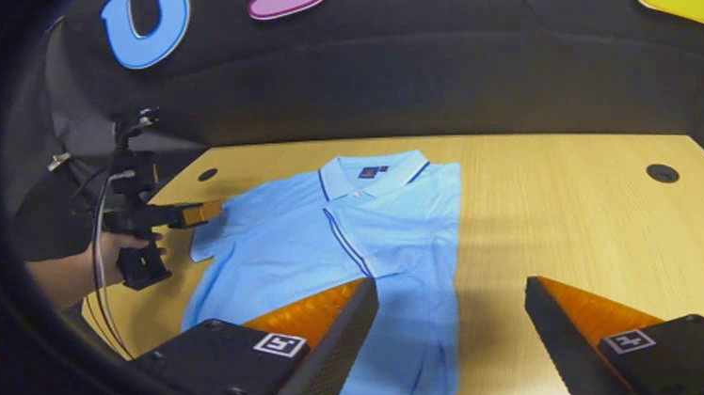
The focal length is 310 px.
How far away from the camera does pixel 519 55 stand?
0.321 m

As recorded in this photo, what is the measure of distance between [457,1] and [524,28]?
100 mm

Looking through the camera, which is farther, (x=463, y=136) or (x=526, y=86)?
(x=463, y=136)

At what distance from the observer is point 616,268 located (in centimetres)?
21.4

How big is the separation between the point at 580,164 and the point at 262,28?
0.551 m

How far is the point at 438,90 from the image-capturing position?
16.53 inches

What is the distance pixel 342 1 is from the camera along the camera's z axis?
1.062 ft

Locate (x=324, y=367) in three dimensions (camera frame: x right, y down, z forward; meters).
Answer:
(-0.014, 0.061, 0.083)

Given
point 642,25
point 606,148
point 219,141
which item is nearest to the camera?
point 642,25

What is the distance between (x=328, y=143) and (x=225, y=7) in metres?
0.355

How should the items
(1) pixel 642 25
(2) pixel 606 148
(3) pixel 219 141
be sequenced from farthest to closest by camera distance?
(3) pixel 219 141
(2) pixel 606 148
(1) pixel 642 25

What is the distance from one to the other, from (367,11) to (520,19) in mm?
204

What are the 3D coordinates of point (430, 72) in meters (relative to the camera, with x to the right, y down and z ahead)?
(0.107, -0.207, 0.393)

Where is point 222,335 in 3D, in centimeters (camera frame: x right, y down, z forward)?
(-5.0, 5.4, 8.9)

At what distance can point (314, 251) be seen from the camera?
36.9 centimetres

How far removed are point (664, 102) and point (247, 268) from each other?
71.6cm

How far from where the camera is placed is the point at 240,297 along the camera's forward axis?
340 mm

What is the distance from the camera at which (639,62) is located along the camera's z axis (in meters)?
0.241

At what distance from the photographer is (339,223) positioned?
38.9 centimetres

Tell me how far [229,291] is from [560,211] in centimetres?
43.2

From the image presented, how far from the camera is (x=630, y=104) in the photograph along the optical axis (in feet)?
1.015

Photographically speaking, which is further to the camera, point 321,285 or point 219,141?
point 219,141
